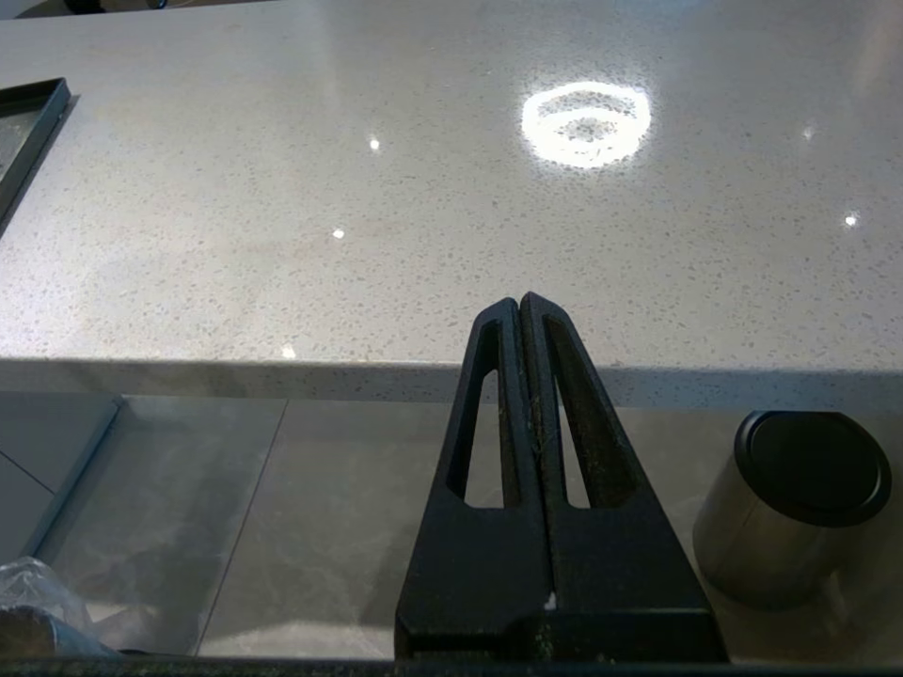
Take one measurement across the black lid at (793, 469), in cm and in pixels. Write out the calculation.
Physical size ≈ 19.8 cm
Edges: (739, 469), (889, 469)
Size in pixels = 889 - 739 = 150 px
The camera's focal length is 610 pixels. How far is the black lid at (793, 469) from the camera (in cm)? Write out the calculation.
Depth = focal length · physical size / size in pixels = 610 · 19.8 / 150 = 80.5 cm
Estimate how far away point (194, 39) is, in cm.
70.3
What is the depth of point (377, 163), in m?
0.48
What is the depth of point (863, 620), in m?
0.94
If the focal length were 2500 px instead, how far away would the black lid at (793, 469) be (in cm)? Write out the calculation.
Depth = focal length · physical size / size in pixels = 2500 · 19.8 / 150 = 330.0 cm
